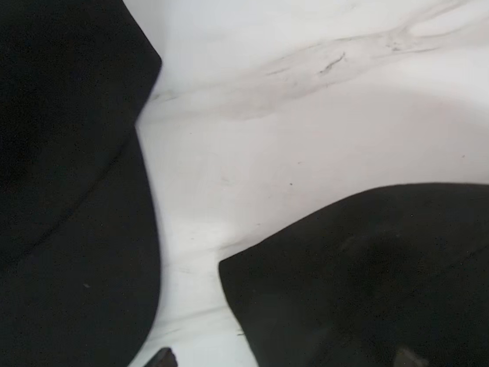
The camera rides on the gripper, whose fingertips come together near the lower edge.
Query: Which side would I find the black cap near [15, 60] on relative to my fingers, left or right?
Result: left
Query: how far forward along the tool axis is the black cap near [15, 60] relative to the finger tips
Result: 7.0 centimetres
